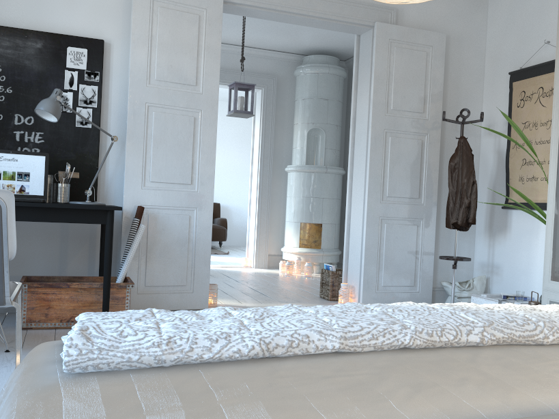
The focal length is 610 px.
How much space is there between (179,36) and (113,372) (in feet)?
12.3

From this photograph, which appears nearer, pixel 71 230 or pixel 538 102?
pixel 71 230

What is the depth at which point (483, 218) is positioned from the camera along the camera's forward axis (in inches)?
208

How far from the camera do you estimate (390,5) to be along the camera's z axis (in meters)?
5.05

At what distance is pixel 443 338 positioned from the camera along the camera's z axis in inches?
42.4

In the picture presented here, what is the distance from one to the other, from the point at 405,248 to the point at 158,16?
265cm

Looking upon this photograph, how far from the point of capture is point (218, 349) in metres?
0.94

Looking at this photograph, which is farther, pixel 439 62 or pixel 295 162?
pixel 295 162

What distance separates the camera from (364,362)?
3.20 feet

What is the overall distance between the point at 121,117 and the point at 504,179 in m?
3.13

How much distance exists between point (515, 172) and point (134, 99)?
9.95 feet

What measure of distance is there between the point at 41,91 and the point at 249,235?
14.2ft

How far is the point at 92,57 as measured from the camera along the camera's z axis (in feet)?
13.8

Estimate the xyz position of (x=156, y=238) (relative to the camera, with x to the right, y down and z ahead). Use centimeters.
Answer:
(-87, 21, 431)

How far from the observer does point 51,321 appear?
3.65m

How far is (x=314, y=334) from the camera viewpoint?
3.29 ft

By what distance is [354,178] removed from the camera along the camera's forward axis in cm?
518

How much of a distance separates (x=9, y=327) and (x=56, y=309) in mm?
305

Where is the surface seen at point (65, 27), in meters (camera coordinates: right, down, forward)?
(-1.48, -1.26, 4.21)

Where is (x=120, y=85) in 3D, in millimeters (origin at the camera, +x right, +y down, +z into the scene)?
(-1134, -884, 4342)

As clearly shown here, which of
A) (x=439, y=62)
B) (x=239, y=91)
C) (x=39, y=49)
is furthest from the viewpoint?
(x=239, y=91)

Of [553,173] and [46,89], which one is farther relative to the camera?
[46,89]

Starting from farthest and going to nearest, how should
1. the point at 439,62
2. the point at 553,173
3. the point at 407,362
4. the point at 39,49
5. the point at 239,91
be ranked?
the point at 239,91
the point at 439,62
the point at 39,49
the point at 553,173
the point at 407,362
